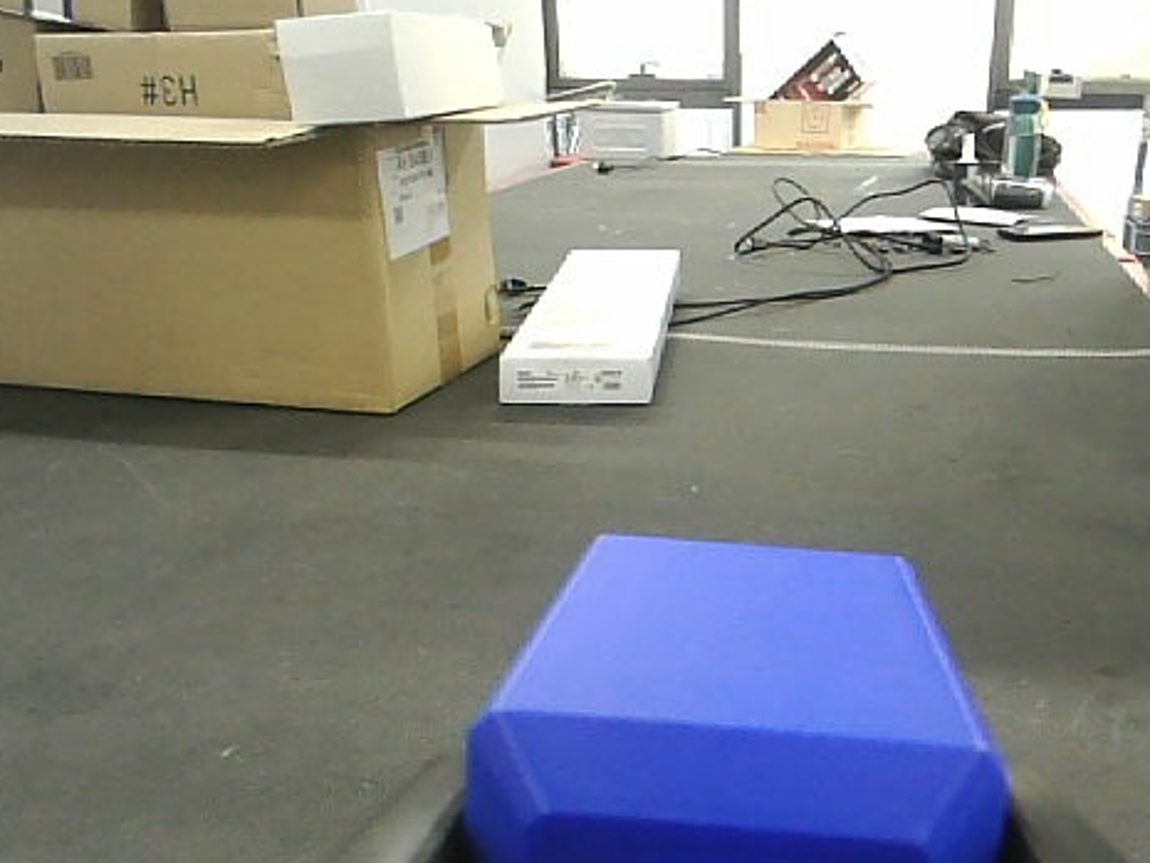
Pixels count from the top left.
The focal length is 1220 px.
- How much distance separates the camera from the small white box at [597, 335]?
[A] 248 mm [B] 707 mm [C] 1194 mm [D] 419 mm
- C
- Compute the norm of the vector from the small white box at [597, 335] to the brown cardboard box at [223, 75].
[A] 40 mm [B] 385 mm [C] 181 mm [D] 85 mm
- B
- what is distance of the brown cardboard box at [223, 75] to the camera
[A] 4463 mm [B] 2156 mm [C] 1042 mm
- C
